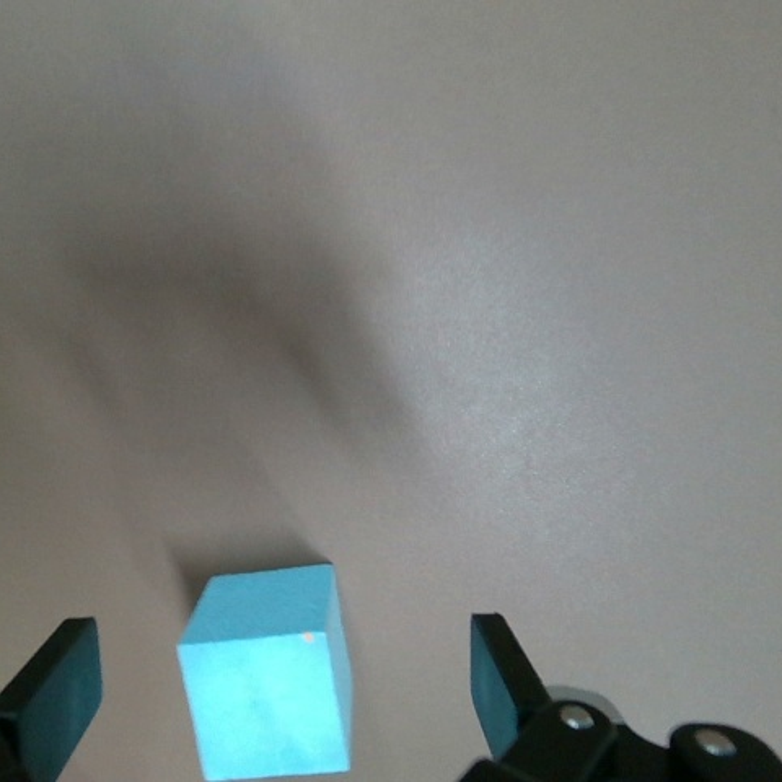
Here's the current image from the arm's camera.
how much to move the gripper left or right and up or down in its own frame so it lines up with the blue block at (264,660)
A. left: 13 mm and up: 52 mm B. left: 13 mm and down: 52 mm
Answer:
B
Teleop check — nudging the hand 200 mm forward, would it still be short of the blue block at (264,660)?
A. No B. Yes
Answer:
A
